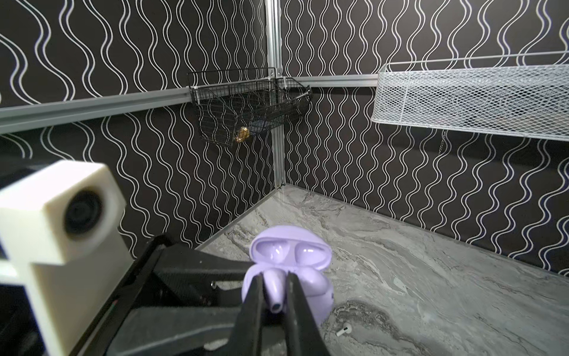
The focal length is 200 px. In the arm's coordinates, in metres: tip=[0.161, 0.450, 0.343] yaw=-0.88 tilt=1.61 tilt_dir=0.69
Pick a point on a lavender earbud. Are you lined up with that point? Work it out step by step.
Lavender earbud: at (275, 291)
Where the gripper would land if lowered vertically: (272, 286)
Error right in the picture ≈ 0.001 m
Error up in the picture ≈ -0.008 m
Picture right, in the arm's axes = (cos(yaw), sin(yaw)) = (cos(-0.88), sin(-0.88)) = (0.637, -0.771)
Picture up, in the arm's axes = (-sin(yaw), cos(yaw)) = (0.771, 0.637)
Move = error right × picture right + error up × picture up = 0.001 × (0.637, -0.771) + (-0.008) × (0.771, 0.637) = (-0.006, -0.006) m
New position = tip + move = (0.161, 0.450) + (-0.006, -0.006) = (0.155, 0.444) m
Length of the move = √((-0.006)² + (-0.006)²) = 0.008 m
Lined up (within 0.02 m)? 0.008 < 0.02, so yes
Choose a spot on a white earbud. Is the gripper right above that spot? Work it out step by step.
White earbud: at (344, 330)
Where the gripper would land if lowered vertically: (272, 286)
Error right in the picture ≈ 0.114 m
Error up in the picture ≈ 0.156 m (measured parallel to the ground, though from here the point appears below the landing spot)
Picture right, in the arm's axes = (cos(yaw), sin(yaw)) = (cos(-0.88), sin(-0.88)) = (0.637, -0.771)
Picture up, in the arm's axes = (-sin(yaw), cos(yaw)) = (0.771, 0.637)
Move = error right × picture right + error up × picture up = 0.114 × (0.637, -0.771) + 0.156 × (0.771, 0.637) = (0.193, 0.011) m
New position = tip + move = (0.161, 0.450) + (0.193, 0.011) = (0.354, 0.461) m
Length of the move = √(0.193² + 0.011²) = 0.193 m
Lined up (within 0.02 m)? 0.193 ≥ 0.02, so no
